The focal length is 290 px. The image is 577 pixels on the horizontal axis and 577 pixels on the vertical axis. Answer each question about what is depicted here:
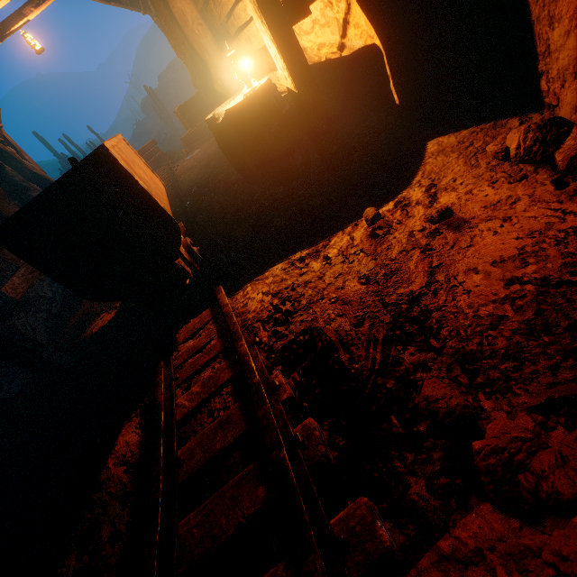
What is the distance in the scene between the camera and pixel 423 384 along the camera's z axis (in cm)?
136

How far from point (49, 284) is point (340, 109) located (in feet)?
19.8

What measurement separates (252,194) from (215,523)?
3676 mm

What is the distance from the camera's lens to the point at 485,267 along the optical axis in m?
1.57

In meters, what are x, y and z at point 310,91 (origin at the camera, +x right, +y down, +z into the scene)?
(0.23, -2.03, 2.97)

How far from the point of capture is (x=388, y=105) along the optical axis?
3.42m

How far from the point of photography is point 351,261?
2027 mm

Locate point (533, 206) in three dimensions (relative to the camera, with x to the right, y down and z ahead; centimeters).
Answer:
(143, -48, 169)

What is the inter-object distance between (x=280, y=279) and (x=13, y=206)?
513 centimetres

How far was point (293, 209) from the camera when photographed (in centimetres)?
312

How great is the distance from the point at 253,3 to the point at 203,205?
106 inches

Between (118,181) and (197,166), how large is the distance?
5.75 meters

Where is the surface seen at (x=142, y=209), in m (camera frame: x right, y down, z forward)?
(-1.13, -0.61, 2.23)

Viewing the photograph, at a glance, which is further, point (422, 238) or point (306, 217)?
point (306, 217)

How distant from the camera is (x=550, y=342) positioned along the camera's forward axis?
1.22 meters

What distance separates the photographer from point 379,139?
333 centimetres

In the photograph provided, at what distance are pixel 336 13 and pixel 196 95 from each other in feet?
22.0

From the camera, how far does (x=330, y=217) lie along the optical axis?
2.63m

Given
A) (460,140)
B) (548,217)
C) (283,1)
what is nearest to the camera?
(548,217)

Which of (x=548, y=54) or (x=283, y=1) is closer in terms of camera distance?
(x=548, y=54)

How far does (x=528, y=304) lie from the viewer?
52.7 inches

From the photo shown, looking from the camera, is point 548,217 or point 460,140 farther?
point 460,140

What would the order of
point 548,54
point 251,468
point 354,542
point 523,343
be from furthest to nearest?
point 548,54 > point 251,468 > point 523,343 > point 354,542
